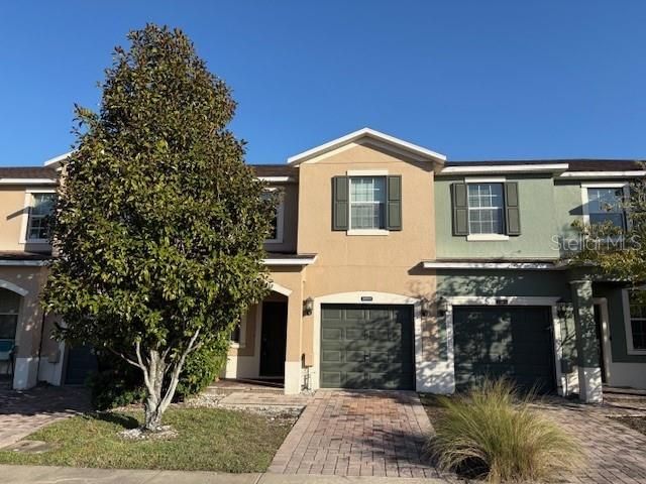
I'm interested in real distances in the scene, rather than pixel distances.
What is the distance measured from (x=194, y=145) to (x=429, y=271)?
7.89m

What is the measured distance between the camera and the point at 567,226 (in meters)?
14.1

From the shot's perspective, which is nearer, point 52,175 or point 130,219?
point 130,219

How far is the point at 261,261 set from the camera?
8.92 m

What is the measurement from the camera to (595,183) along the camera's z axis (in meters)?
14.3

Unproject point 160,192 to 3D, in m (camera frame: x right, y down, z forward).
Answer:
(-2.46, -0.76, 7.43)

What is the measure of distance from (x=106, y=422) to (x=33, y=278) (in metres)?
7.09

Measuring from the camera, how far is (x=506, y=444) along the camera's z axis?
6145 mm

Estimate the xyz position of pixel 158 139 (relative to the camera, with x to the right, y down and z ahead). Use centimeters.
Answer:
(-264, -165, 786)

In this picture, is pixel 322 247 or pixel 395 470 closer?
pixel 395 470

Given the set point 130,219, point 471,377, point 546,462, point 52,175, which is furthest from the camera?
point 52,175

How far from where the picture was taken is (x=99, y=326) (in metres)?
7.88

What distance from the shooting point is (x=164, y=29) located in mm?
8500

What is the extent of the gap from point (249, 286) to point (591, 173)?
11.1m

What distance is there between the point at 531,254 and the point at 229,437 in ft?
32.1

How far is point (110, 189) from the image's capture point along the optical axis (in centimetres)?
737

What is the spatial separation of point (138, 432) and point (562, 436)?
6483mm

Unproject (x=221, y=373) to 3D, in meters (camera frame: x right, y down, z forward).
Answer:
(-3.08, 4.00, 14.81)

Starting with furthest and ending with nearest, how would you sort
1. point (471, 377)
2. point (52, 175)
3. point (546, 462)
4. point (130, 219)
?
point (52, 175) → point (471, 377) → point (130, 219) → point (546, 462)

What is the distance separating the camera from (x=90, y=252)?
23.9ft

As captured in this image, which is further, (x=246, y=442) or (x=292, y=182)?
(x=292, y=182)

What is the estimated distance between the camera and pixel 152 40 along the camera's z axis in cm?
847

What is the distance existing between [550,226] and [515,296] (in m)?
2.38
